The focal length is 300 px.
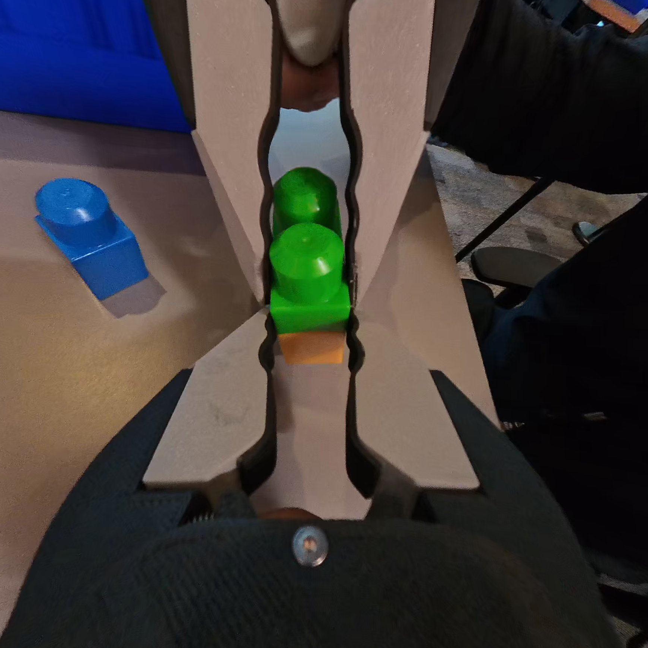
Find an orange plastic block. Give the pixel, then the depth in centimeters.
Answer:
(311, 348), 14.5 centimeters

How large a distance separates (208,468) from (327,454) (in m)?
0.122

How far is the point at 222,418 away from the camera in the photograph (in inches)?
2.96

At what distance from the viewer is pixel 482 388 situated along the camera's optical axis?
232 mm

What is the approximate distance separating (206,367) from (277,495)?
10.1 centimetres

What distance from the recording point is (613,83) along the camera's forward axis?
27.0 cm

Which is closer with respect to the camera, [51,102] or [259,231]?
[259,231]

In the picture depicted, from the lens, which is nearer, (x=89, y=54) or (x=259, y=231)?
(x=259, y=231)

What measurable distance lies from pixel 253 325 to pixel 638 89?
379mm

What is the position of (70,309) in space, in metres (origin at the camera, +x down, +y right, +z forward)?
(-0.008, -0.142, 0.163)

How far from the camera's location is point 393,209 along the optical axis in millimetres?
110

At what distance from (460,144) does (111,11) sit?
28.7 cm

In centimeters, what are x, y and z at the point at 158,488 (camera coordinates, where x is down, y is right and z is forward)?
(3.4, -3.5, 6.0)

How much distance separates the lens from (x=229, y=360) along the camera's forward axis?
95 mm

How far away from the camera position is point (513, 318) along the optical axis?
1.445 feet

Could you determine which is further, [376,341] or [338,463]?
[338,463]

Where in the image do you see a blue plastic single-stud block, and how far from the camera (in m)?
(89, 238), 0.139 m

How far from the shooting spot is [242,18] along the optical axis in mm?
90

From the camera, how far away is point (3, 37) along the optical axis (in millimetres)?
170
